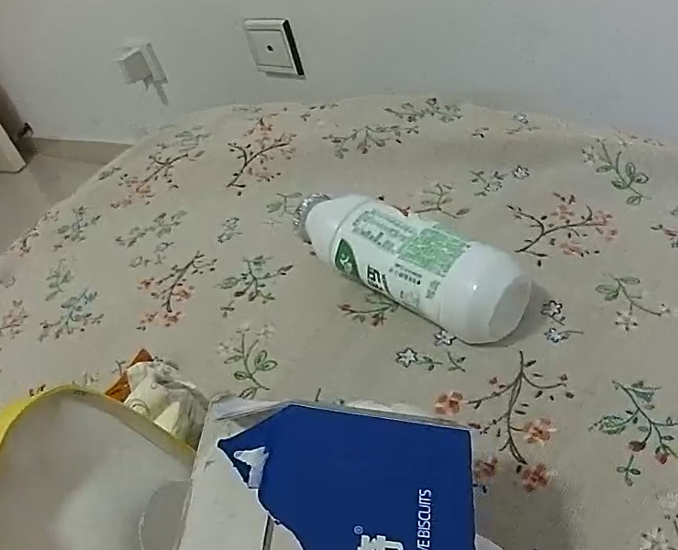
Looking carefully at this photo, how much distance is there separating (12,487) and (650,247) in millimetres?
264

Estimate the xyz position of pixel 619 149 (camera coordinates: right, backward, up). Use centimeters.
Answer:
(15.3, -28.8, 8.0)

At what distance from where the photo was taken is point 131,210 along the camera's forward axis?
1.297ft

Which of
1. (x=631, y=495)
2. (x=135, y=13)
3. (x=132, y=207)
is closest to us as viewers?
(x=631, y=495)

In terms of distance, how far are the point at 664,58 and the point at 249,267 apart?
15.02 inches

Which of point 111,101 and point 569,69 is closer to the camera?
point 569,69

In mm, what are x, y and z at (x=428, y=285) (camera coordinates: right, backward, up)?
(35, -219, -4)

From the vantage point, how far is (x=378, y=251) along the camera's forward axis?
23.8 cm

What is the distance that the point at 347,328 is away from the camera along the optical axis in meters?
0.25

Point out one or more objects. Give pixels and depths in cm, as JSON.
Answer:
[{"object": "green-labelled white bottle", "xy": [418, 259], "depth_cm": 22.6}]

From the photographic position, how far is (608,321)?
8.30 inches

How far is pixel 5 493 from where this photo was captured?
111 millimetres

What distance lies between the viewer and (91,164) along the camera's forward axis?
5.158ft

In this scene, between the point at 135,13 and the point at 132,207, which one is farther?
the point at 135,13

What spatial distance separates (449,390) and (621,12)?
0.39 meters

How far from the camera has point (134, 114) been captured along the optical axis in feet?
3.92

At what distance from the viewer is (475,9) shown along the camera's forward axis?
1.673 ft

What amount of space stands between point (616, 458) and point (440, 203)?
0.17 meters
